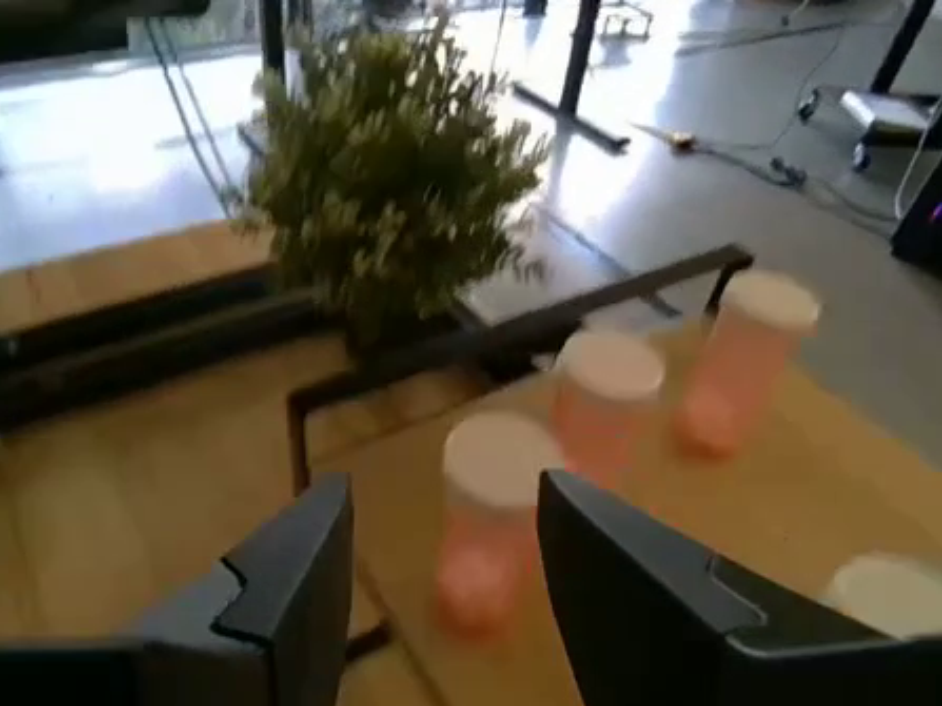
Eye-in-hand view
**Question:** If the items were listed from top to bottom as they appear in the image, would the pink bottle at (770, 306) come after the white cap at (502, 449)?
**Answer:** no

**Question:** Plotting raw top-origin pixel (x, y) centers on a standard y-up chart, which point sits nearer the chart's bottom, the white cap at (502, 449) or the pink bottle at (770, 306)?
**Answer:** the pink bottle

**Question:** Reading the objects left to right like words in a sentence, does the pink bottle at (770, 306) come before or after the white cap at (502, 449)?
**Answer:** after

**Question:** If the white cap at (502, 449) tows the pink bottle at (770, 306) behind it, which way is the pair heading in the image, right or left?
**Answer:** left

